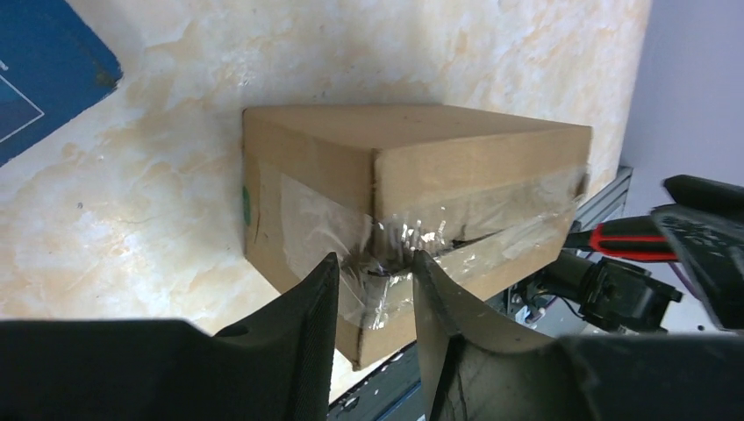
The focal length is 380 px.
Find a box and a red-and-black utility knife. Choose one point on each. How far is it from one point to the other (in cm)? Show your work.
Box: at (381, 181), depth ≈ 13.2 cm
Red-and-black utility knife: at (628, 239), depth ≈ 23.9 cm
Offset in the image plane ≈ 16.1 cm
Depth offset = 23.9 − 13.2 = 10.7 cm
Straight-line distance = √(offset in the image plane² + depth offset²) = √(16.1² + 10.7²) = 19.3 cm
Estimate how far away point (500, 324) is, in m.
0.079
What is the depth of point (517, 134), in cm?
18.0
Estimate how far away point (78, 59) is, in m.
0.134
